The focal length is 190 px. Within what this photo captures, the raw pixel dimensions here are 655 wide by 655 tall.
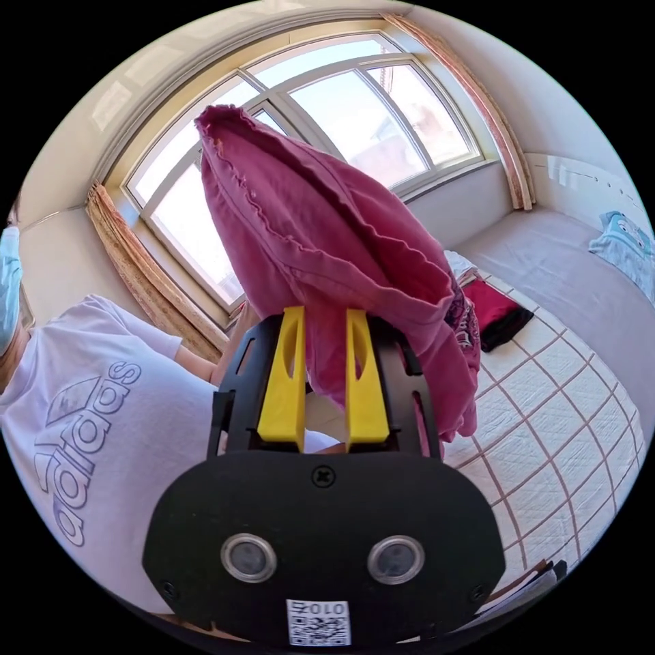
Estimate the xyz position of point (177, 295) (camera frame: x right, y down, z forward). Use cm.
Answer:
(-120.1, -31.1, 123.0)

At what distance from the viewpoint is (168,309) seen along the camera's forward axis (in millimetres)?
1215

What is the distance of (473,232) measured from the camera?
127.6cm

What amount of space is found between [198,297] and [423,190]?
2.149 meters

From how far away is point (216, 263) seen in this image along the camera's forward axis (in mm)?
1571

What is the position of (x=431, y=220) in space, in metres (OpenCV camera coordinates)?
(0.823, -0.911, 1.260)

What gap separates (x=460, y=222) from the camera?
48.96 inches

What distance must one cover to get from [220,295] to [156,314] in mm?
664

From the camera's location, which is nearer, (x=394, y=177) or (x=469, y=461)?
(x=469, y=461)

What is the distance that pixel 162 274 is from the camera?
116.3 cm

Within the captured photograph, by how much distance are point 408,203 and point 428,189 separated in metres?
0.220

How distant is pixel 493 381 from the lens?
0.548m

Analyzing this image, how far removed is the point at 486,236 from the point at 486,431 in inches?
60.51

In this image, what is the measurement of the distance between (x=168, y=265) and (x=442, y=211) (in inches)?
95.09

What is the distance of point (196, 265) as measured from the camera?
5.034 ft

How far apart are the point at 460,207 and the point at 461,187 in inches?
7.30

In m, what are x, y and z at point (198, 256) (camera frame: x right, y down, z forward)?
(-1.249, -0.742, 1.510)

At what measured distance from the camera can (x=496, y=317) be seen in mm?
634

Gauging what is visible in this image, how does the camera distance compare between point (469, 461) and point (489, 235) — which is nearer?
point (469, 461)

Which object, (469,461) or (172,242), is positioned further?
(172,242)

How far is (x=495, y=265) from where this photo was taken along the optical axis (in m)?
0.937
